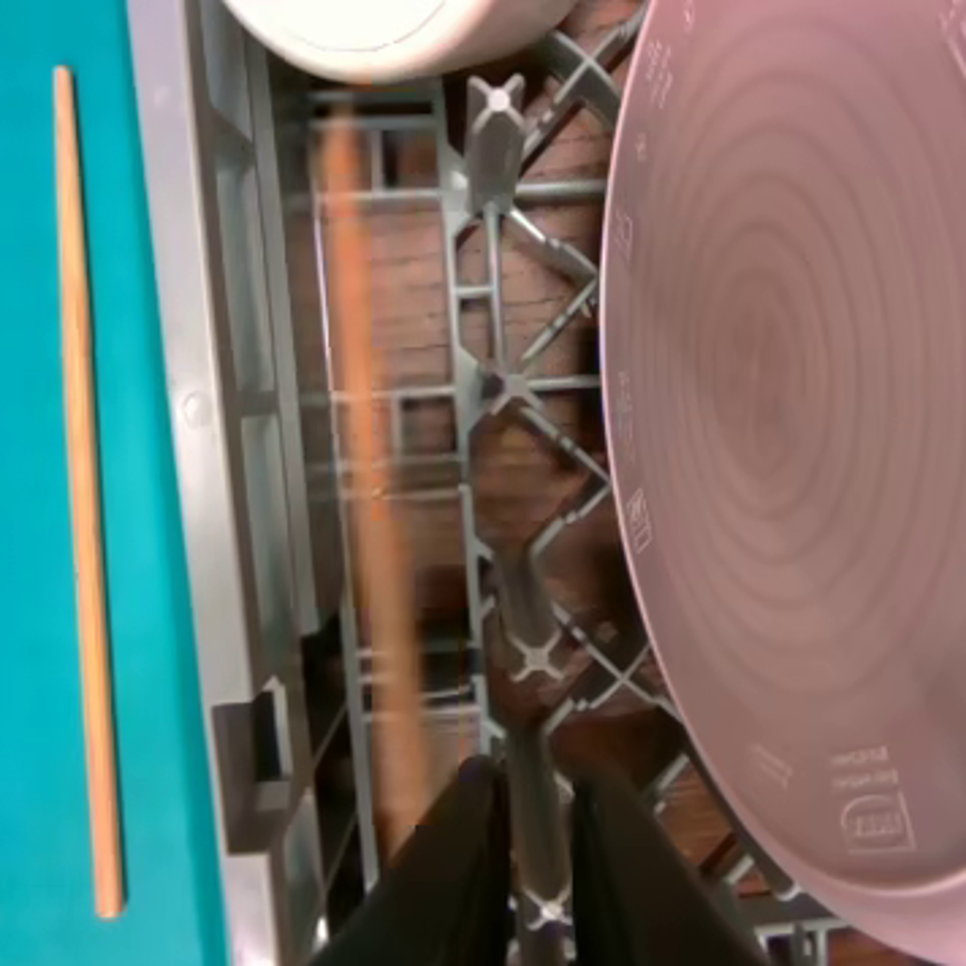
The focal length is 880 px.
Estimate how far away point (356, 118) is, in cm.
23.6
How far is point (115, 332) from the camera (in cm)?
24.5
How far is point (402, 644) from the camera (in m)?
0.255
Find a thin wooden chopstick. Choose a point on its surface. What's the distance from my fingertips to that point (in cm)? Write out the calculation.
Where the fingertips would meet: pixel (535, 808), depth ≈ 9.5 cm
Thin wooden chopstick: pixel (71, 232), depth ≈ 24.1 cm
Forward = object depth − fingertip depth = 24.1 − 9.5 = 14.6 cm
Right of the fingertips ≈ -12.8 cm
Down from the fingertips ≈ -10.4 cm
Total distance = √(forward² + right² + down²) = √(14.6² + (-12.8)² + (-10.4)²) = 22.0 cm
